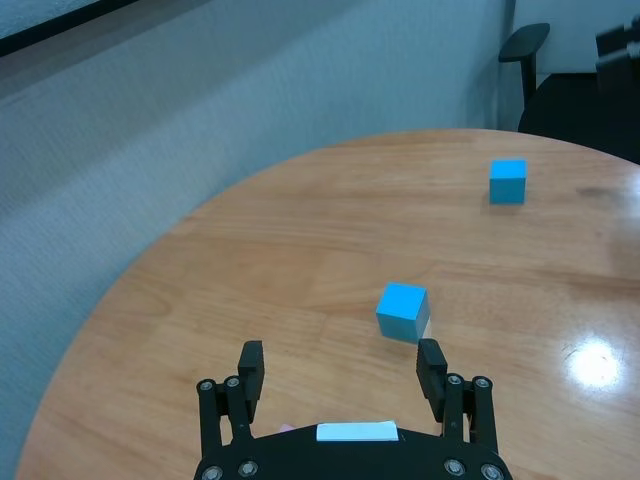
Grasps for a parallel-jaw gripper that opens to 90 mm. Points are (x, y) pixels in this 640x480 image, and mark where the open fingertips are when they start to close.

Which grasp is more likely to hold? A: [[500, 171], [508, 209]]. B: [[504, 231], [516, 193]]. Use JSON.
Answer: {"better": "A", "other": "finger_hits_object"}

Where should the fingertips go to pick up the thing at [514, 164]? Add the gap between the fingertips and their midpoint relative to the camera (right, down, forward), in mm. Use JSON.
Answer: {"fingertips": [[478, 189], [537, 189]], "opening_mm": 52, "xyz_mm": [185, -53, 376]}

